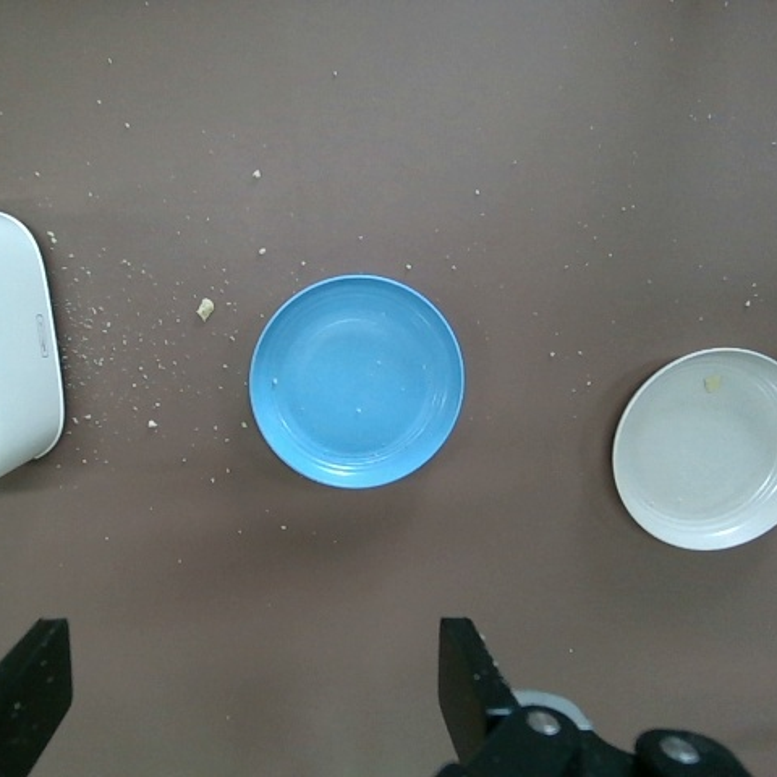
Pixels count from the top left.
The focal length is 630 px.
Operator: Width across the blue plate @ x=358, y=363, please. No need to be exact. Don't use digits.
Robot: Twenty centimetres.
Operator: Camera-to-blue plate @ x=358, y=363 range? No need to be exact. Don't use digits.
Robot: Fifty-nine centimetres.
